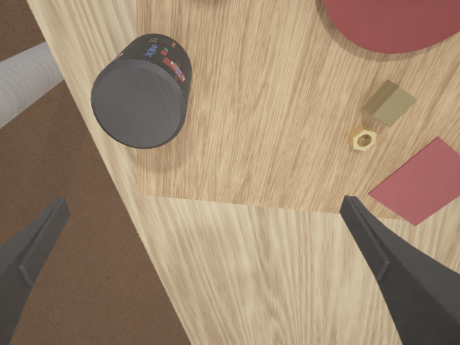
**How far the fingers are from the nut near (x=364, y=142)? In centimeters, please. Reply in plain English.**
The Euclidean distance from the gripper fingertips to the nut near (x=364, y=142) is 32.1 cm.

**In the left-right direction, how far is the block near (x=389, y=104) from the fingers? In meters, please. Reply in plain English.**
For the fingers to line up with the block near (x=389, y=104), the hand should shift 0.193 m to the right.

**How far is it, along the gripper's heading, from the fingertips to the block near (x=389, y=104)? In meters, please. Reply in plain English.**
Measured along the approach axis, the fingertips are short of the block near (x=389, y=104) by 0.213 m.

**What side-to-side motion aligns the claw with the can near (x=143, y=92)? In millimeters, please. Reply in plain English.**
Measured sideways from the fingers, the position of the can near (x=143, y=92) is 46 mm to the left.

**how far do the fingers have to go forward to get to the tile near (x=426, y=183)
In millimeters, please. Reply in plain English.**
The axial distance from the jaws to the tile near (x=426, y=183) is 237 mm.

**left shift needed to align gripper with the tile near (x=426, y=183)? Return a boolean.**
false

